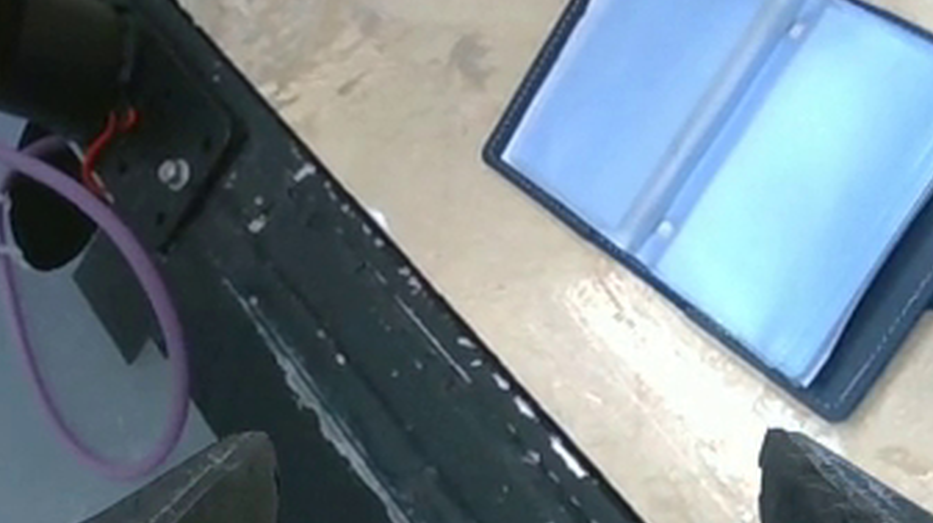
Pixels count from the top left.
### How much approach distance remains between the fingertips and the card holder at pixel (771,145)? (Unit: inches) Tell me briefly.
Roughly 6.3 inches.

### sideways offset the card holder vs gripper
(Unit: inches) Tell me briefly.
Just about 2.9 inches to the right.

